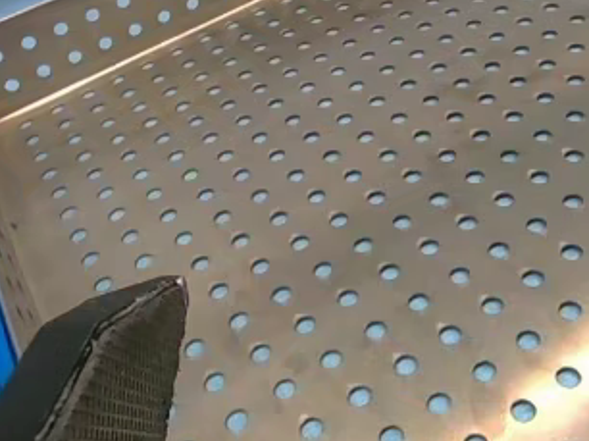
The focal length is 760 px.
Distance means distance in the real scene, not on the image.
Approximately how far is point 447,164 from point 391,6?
10.6 centimetres

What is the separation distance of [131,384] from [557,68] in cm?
23.7

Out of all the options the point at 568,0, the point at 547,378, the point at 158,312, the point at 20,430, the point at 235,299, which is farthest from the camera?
the point at 568,0

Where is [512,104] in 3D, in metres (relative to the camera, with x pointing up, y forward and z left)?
(0.042, 0.269, -0.080)

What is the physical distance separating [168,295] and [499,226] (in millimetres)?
156

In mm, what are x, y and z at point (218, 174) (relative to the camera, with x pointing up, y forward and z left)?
(17, 281, 27)

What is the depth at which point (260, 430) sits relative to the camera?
207mm

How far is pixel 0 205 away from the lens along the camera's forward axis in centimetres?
29.4

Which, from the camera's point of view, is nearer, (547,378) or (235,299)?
(547,378)

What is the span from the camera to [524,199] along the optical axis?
0.237 m

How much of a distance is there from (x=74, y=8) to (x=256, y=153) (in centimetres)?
11.8

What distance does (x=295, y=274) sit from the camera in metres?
0.241

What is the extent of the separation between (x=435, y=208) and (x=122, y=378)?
6.89 inches

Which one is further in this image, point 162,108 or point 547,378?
point 162,108

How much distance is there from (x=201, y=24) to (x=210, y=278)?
0.154 m

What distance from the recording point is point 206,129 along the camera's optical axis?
301 millimetres

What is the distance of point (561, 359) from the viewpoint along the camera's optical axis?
0.649ft

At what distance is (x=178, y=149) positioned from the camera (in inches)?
11.65

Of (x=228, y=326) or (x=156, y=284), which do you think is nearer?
(x=156, y=284)

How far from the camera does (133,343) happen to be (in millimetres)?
87

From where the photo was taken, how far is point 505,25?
30.3cm

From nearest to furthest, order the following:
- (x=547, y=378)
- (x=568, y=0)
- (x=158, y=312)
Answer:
(x=158, y=312) < (x=547, y=378) < (x=568, y=0)

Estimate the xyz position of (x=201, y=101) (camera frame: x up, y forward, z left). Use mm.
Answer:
(49, 314, 38)
